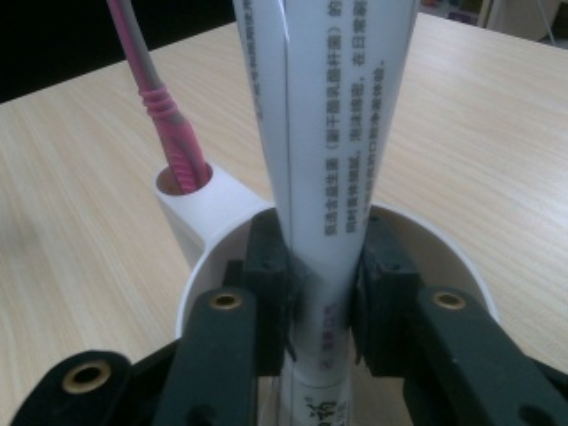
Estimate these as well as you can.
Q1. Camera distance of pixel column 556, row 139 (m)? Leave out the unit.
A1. 0.287

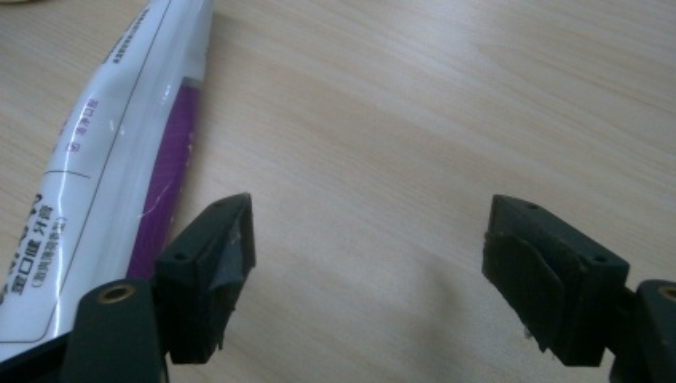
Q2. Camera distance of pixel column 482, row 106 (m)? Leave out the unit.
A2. 0.160

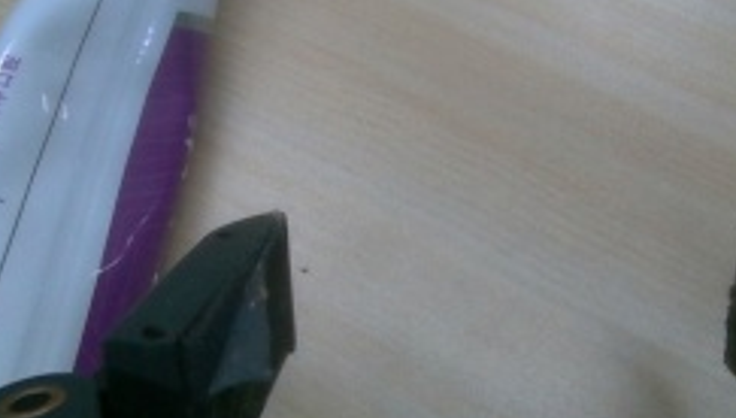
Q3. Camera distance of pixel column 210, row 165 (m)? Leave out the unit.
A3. 0.145

